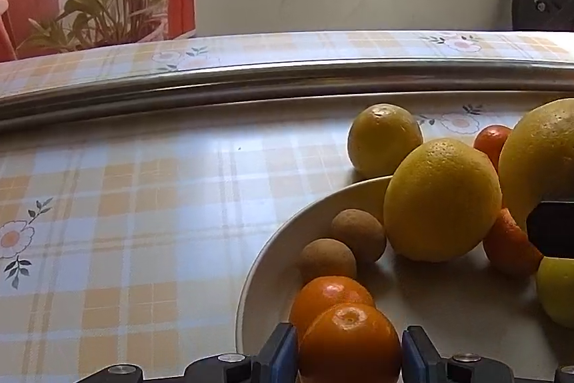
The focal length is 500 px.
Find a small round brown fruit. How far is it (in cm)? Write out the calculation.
Location: (357, 228)
Edge pixels: (338, 213), (382, 254)
Span in pixels = sqrt((382 - 338)**2 + (254 - 213)**2) = 60 px
Actual span ~ 2.9 cm
Depth = focal length * actual span / span in pixels = 500 * 2.9 / 60 = 24.2 cm
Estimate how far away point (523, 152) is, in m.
0.16
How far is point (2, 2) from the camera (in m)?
0.67
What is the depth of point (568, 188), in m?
0.15
